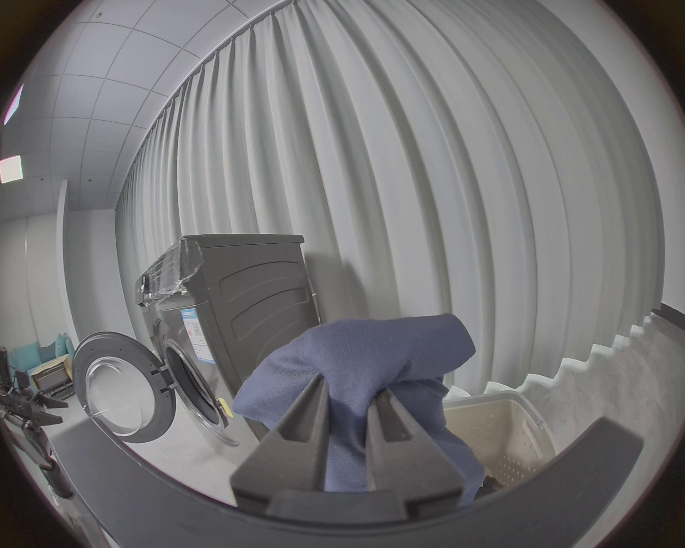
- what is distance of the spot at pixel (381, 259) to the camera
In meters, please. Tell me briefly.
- The distance between the lens and the spot at pixel (381, 259) is 0.728 m.
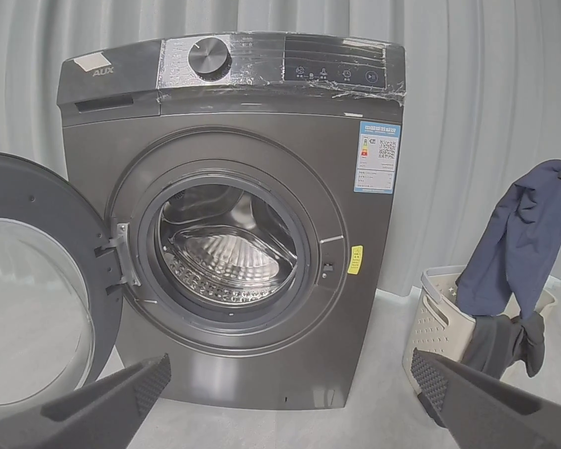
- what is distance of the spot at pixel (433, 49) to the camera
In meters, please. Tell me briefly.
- The distance between the lens and the spot at pixel (433, 49) is 0.770 m.
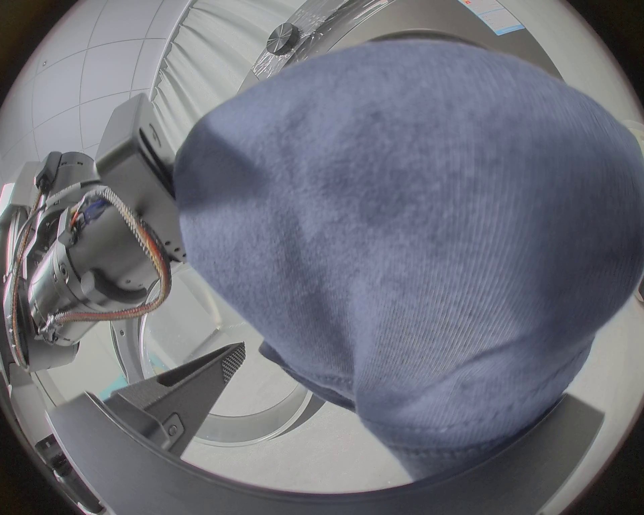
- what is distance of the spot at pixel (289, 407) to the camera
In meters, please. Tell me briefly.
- The distance between the lens and the spot at pixel (289, 407) is 0.261 m.
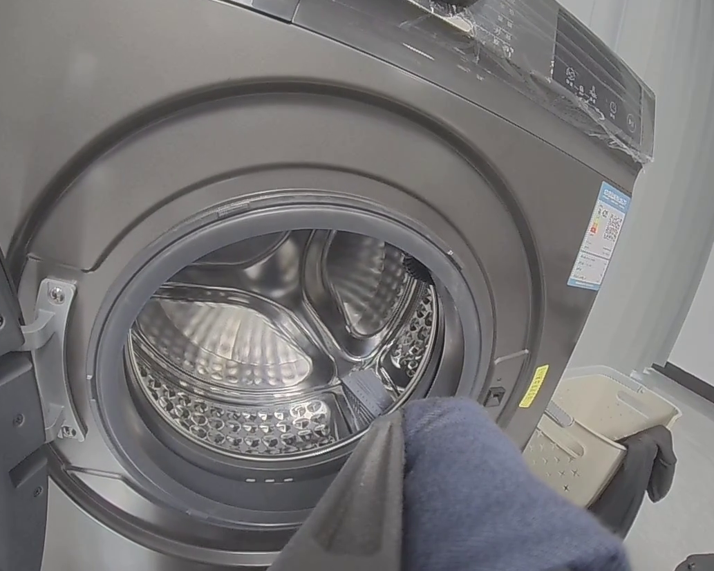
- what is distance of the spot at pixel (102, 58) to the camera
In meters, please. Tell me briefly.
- The distance between the lens and the spot at pixel (102, 58) is 0.153 m.
